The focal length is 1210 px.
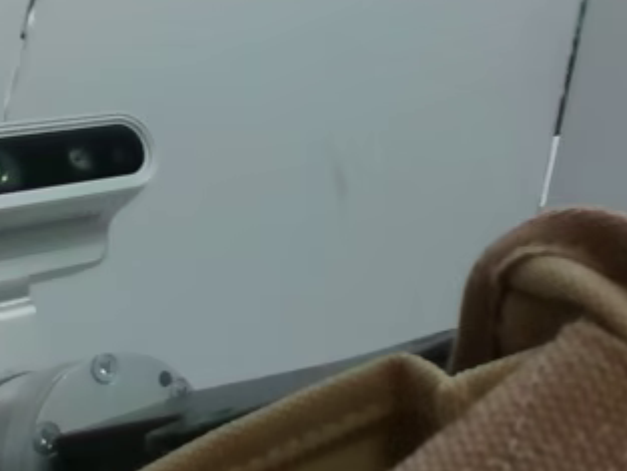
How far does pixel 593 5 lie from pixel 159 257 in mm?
399

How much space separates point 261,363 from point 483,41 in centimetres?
29.7

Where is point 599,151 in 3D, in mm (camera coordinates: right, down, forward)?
(212, -63, 910)

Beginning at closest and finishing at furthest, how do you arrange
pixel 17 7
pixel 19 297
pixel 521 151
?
1. pixel 19 297
2. pixel 17 7
3. pixel 521 151

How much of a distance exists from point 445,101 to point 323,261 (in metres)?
0.155

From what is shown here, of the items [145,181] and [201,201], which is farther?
[201,201]

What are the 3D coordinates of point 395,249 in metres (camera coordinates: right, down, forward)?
(0.061, 0.010, 0.898)

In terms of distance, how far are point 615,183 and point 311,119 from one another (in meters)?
0.225

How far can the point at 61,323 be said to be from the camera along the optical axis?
810mm

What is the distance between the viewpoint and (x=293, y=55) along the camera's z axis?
868 millimetres

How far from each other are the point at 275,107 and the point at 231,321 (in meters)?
0.156

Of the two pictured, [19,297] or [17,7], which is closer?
[19,297]

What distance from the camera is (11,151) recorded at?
0.324 meters

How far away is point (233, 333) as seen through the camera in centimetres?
85.4

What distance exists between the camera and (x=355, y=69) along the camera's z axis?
0.885 metres

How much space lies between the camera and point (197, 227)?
0.843 m

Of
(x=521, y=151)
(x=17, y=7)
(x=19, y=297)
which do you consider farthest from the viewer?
(x=521, y=151)

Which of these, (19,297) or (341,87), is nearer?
(19,297)

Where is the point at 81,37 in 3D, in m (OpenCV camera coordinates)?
(-0.156, -0.134, 0.812)

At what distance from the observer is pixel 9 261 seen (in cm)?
33.5

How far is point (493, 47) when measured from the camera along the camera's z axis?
0.927 meters

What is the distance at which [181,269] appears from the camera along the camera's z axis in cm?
83.9

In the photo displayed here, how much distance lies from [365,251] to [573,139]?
0.617ft
